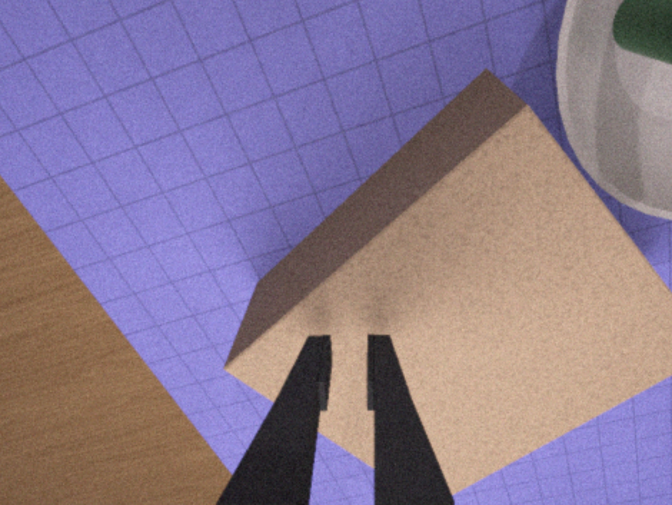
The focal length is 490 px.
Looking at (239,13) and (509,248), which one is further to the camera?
(239,13)

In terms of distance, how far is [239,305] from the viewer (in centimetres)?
26.1

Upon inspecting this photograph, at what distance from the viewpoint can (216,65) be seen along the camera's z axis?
0.20 meters

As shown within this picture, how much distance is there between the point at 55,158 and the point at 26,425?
1.73 meters

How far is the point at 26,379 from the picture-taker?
150.9 cm

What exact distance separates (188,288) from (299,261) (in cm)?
7.4

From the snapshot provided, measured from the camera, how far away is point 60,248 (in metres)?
0.25

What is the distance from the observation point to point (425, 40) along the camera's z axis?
19.3 centimetres

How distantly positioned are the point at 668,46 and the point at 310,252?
0.14 meters

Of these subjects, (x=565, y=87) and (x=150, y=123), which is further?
(x=150, y=123)

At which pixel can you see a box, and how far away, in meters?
(472, 293), 0.169 meters

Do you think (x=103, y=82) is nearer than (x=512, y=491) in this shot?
Yes

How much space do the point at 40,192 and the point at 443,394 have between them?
20.2 cm

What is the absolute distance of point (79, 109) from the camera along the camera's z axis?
0.715ft

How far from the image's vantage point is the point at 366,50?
0.20m

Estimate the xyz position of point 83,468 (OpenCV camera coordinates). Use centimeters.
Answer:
(-85.4, 74.0, 170.0)

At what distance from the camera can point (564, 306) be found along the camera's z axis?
16.9 centimetres

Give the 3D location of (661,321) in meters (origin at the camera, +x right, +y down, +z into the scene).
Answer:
(0.120, 0.025, 0.168)
